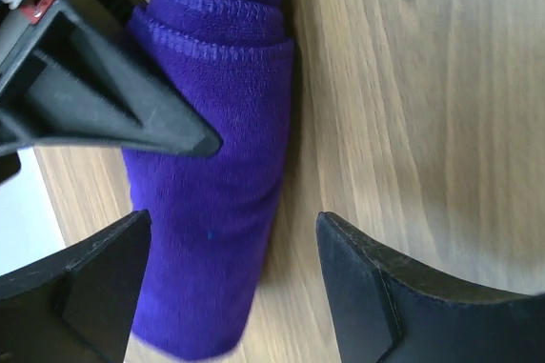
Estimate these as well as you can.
> find the forward offset of the purple towel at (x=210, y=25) from the fingertips along the gripper's axis
(Unit: m)
About 0.047 m.
> Quick one: lateral offset from the jaws to the purple towel? (Unit: m)
Left 0.008 m.
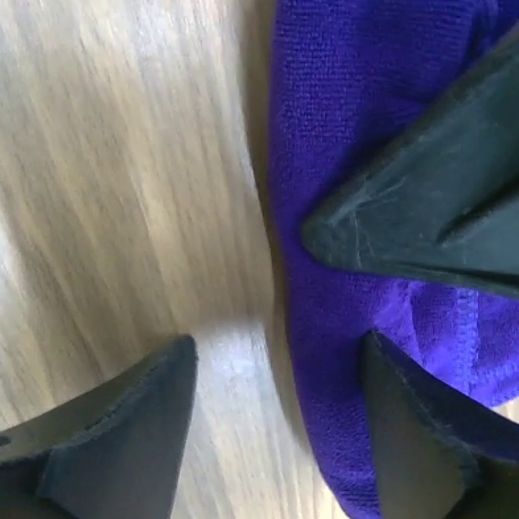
> find the forward offset of the purple towel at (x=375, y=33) from the fingertips along the gripper's axis
(Unit: m)
About 0.032 m.
> Quick one: lateral offset from the jaws to the purple towel? (Unit: m)
Right 0.023 m.
